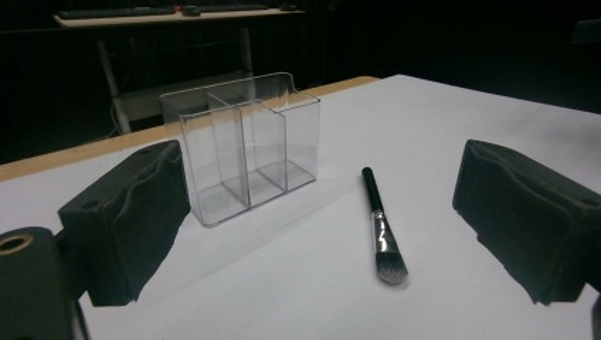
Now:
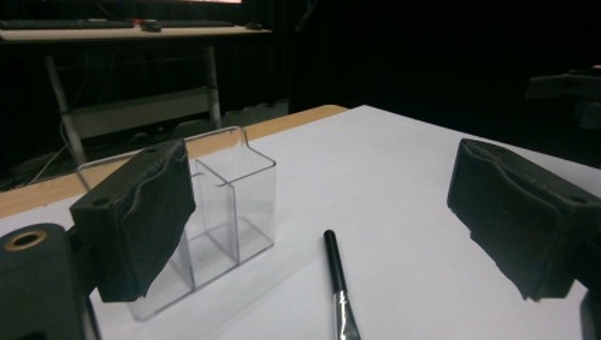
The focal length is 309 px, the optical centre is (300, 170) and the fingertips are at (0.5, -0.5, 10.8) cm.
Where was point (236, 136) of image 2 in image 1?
[284, 83]
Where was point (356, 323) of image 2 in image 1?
[392, 232]
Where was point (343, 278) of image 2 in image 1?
[380, 200]
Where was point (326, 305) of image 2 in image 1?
[365, 222]
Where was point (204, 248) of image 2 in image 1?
[256, 180]
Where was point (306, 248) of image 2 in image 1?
[346, 182]
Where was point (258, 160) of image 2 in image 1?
[305, 98]
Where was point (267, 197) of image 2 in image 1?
[310, 143]
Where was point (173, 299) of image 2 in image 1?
[232, 214]
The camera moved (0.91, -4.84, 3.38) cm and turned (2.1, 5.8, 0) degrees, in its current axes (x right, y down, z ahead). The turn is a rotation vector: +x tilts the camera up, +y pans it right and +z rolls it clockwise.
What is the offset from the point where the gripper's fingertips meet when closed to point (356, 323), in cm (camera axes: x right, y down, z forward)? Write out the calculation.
In image 1: (392, 232)
Lens distortion: small
With the camera's turn undone = (392, 232) rotated by (-2.1, -5.8, 0) degrees = (359, 242)
Shift in y = 242 - 323 = -81 px
Pixels from centre = 242 - 170 = 72 px
Depth = (focal length × move down - pixels from centre × move ahead) / shift = (309 × (-4.84) - 72 × 3.38) / (-81) = (-1495.56 - 243.36) / (-81) = -1738.92 / (-81) = 21.5 cm
Right of the camera ≈ 3.9 cm
Down from the camera ≈ 10.8 cm
Offset = (right, down, depth) - fingertips = (3.9, 10.8, 21.5) - (0.5, -0.5, 10.8) = (3.4, 11.3, 10.7) cm
Would closing now pinch that exact spot? no
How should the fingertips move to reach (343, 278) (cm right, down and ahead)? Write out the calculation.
In image 1: (380, 200)
Lens distortion: small
With the camera's turn undone = (380, 200) rotated by (-2.1, -5.8, 0) degrees = (348, 211)
Shift in y = 211 - 278 = -67 px
Pixels from centre = 211 - 170 = 41 px
Depth = (focal length × move down - pixels from centre × move ahead) / shift = (309 × (-4.84) - 41 × 3.38) / (-67) = (-1495.56 - 138.58) / (-67) = -1634.14 / (-67) = 24.4 cm
Right of the camera = (x - centre x) × depth / focal length = (343 - 300) × 24.4 / 309 = 3.4 cm
Down from the camera = (y - centre y) × depth / focal length = (278 - 170) × 24.4 / 309 = 8.5 cm
Offset = (right, down, depth) - fingertips = (3.4, 8.5, 24.4) - (0.5, -0.5, 10.8) = (2.9, 9.0, 13.6) cm
Would closing now pinch that exact spot? no
